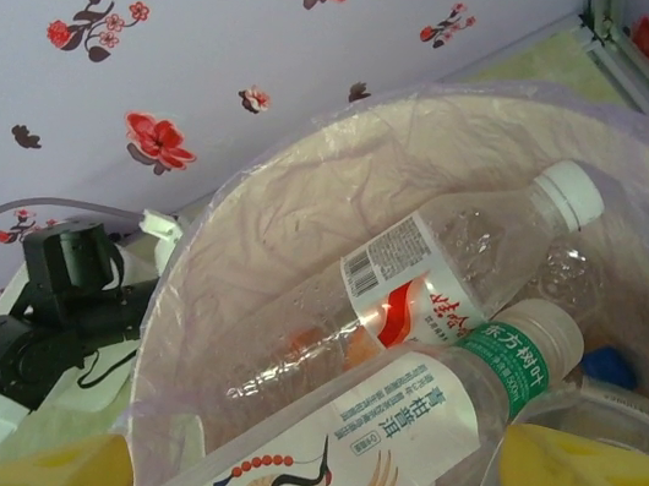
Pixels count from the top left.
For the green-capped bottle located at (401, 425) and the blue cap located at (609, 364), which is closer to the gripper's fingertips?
The green-capped bottle.

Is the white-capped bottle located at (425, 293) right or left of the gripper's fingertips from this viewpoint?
Right.

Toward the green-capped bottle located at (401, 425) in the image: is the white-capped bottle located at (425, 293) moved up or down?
Down.

